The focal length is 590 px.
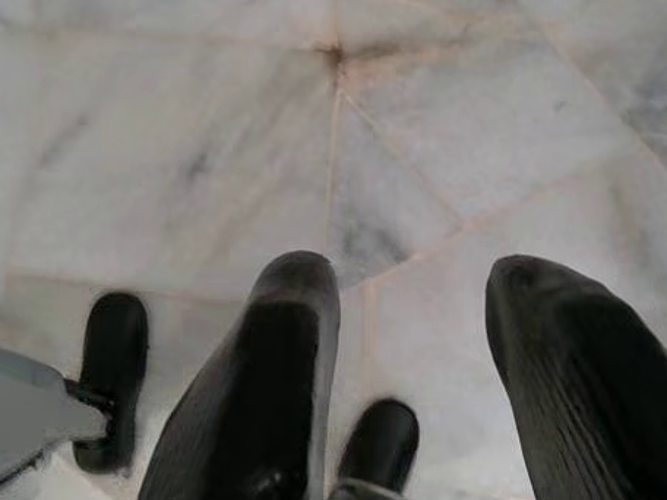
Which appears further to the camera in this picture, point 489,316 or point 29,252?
point 29,252

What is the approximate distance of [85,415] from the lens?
57.1cm

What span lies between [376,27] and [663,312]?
468 millimetres

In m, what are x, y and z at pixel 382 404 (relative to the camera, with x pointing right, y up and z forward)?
(0.054, -0.170, 0.661)

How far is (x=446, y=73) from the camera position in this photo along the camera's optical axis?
28.02 inches

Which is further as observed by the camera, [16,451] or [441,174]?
[441,174]

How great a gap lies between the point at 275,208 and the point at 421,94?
22.3 cm

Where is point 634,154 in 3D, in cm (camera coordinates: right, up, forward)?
(34.8, 11.1, 68.7)

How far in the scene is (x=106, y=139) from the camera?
72.0 cm

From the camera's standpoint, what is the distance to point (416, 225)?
0.689 metres

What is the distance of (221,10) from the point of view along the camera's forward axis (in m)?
0.734

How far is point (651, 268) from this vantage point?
2.191 ft

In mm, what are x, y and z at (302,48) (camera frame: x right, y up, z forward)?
(-39, 248, 723)

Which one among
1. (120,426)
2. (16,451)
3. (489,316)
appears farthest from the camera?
(120,426)

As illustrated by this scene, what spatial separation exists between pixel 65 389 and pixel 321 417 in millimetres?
528

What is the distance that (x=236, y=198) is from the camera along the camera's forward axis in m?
0.704

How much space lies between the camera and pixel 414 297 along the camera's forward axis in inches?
26.71

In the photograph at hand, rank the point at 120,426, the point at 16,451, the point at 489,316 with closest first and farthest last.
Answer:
the point at 489,316 < the point at 16,451 < the point at 120,426

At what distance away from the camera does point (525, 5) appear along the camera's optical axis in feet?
2.362

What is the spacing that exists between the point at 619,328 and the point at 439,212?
629 millimetres

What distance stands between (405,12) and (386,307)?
14.31 inches

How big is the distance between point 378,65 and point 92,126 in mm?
360

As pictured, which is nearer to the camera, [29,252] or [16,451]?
[16,451]
